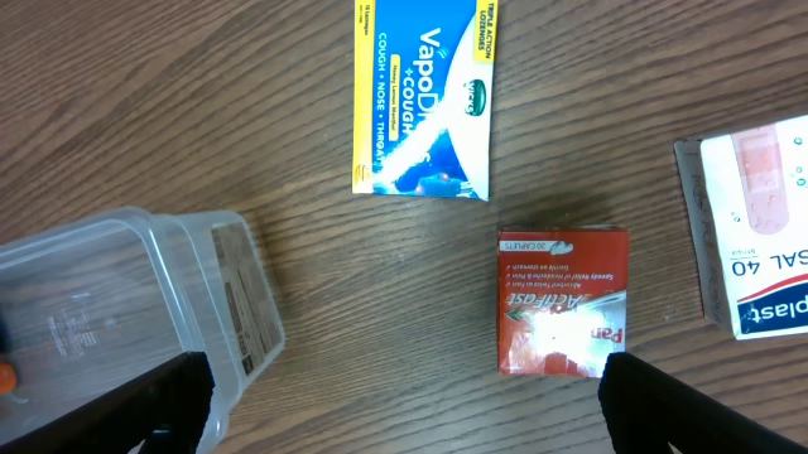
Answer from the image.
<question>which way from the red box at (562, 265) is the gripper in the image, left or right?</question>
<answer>left</answer>
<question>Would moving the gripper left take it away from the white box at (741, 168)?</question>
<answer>Yes</answer>
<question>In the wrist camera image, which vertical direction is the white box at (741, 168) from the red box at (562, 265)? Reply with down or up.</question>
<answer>up</answer>
